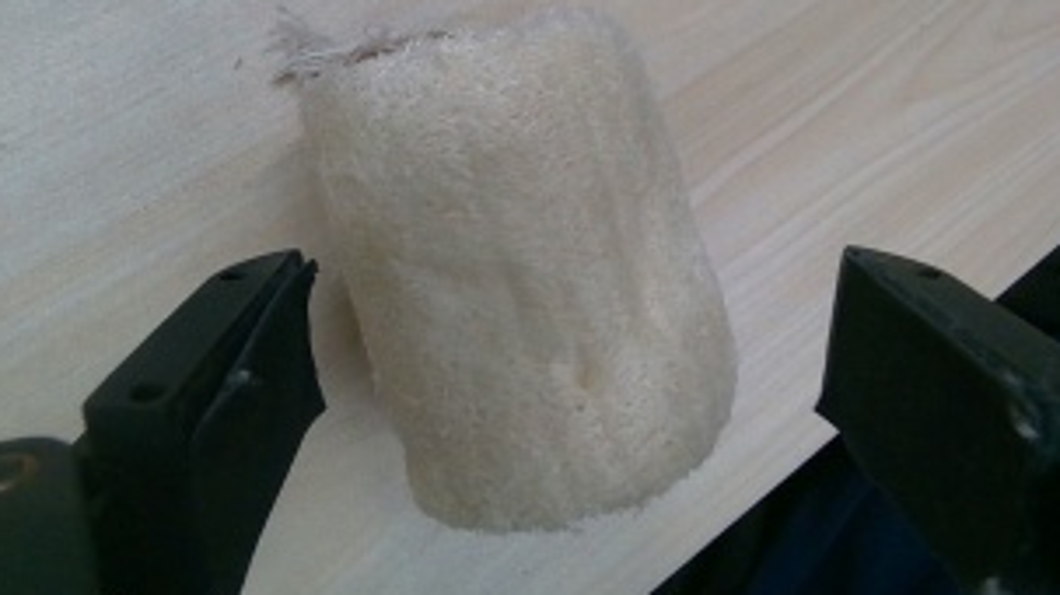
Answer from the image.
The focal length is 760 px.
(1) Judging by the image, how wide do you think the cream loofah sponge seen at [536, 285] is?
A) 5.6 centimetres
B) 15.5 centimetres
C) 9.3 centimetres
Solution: A) 5.6 centimetres
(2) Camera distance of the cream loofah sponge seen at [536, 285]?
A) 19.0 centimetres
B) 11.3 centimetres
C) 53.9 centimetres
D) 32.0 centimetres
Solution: B) 11.3 centimetres
